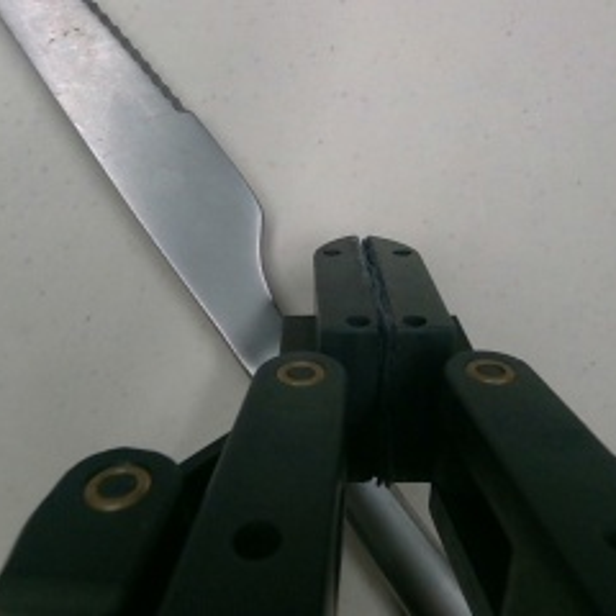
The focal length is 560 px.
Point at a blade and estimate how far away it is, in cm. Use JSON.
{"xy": [155, 155], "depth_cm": 10.9}
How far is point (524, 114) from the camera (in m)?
0.120
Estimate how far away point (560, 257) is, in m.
0.117
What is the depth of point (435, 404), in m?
0.080
